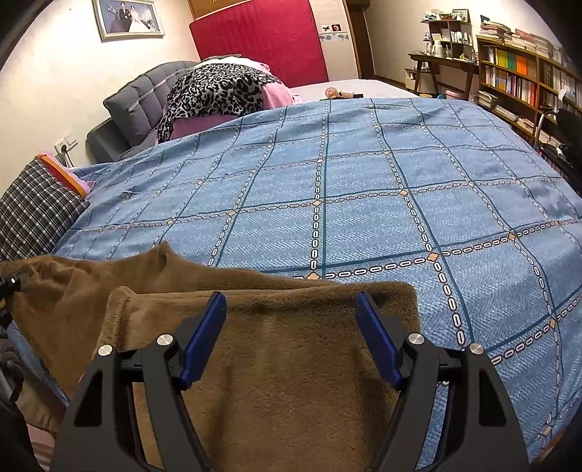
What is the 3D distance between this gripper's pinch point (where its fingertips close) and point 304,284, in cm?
5.1

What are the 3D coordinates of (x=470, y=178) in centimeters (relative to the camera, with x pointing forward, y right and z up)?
(27.5, 30.5, 10.0)

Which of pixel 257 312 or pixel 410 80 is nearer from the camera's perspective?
pixel 257 312

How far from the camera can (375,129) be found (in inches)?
17.69

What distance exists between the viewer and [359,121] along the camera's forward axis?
1.619 feet

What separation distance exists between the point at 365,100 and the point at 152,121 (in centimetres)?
147.7

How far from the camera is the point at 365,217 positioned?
27.3cm

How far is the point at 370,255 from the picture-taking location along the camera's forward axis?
0.23 m

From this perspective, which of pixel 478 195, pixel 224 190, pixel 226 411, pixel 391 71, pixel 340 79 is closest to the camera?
pixel 226 411

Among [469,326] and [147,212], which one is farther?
[147,212]

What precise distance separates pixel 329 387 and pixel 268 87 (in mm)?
1154

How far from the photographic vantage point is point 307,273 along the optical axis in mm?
234

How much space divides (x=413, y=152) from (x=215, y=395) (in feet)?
1.54

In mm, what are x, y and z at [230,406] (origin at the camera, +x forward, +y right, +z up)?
(117, -39, -114)

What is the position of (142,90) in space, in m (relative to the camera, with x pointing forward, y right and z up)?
(1.074, -1.034, 1.047)

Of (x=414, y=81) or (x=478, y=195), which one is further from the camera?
(x=414, y=81)

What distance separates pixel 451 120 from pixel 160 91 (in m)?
1.93

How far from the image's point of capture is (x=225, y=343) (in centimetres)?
15.1

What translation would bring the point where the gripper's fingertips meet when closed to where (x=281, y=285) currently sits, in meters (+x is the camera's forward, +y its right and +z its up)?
(0.052, -0.007, -0.002)

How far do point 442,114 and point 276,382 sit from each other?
0.70 metres

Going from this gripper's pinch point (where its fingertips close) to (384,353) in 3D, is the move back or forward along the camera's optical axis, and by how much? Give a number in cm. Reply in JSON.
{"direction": "back", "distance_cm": 5.6}

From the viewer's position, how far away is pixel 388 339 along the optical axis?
7.5 centimetres

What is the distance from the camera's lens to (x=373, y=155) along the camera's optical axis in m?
0.38

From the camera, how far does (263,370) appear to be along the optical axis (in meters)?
0.13

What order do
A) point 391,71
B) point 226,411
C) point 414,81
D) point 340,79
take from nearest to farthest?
point 226,411
point 414,81
point 340,79
point 391,71

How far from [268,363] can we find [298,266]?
12.3 cm

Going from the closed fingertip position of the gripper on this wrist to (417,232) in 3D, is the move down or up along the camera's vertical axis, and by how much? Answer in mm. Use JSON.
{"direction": "up", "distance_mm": 43}
